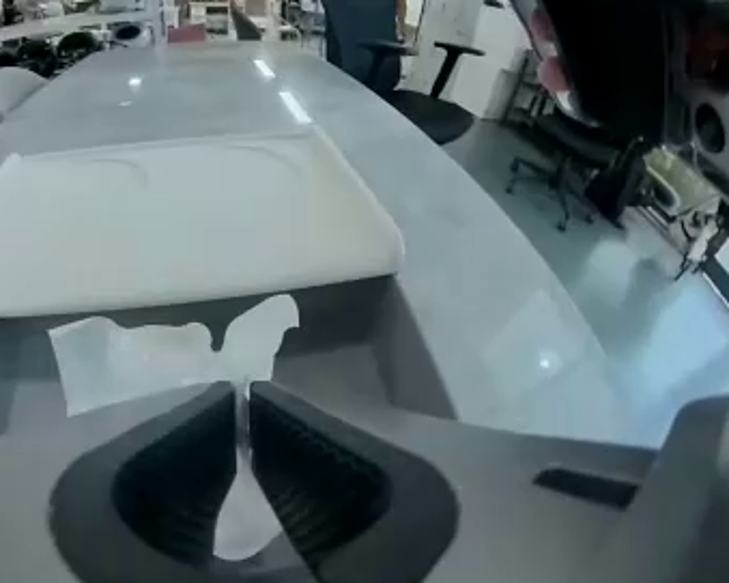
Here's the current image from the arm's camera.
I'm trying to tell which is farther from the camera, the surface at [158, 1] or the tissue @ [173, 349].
The surface at [158, 1].
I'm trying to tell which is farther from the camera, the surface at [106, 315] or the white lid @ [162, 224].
The white lid @ [162, 224].
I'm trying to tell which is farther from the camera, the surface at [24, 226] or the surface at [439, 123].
The surface at [439, 123].
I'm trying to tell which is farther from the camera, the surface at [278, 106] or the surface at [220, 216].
The surface at [278, 106].
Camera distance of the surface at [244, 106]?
41.9 cm.
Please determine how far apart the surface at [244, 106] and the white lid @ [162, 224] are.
38.0 cm.
